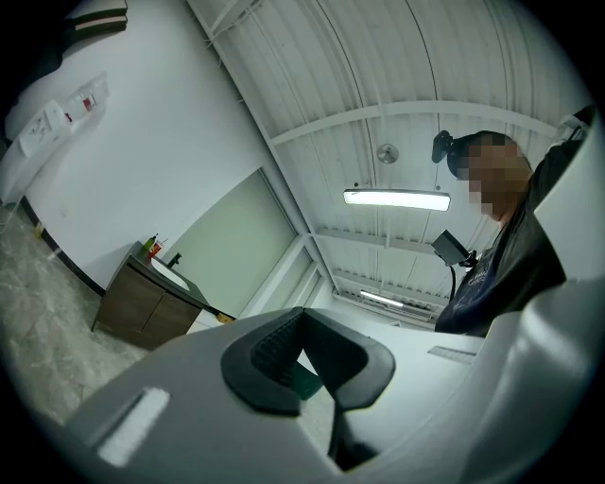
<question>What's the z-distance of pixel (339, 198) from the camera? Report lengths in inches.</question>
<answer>88.0 inches</answer>
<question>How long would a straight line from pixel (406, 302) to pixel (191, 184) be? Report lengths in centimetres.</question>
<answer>548.4 centimetres</answer>
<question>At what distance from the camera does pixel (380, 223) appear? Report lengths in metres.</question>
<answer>2.170 metres</answer>
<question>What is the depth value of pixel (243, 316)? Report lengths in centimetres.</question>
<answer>216.7 centimetres</answer>
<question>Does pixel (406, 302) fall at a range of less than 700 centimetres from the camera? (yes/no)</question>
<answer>yes</answer>
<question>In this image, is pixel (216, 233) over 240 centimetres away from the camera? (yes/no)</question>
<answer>no</answer>
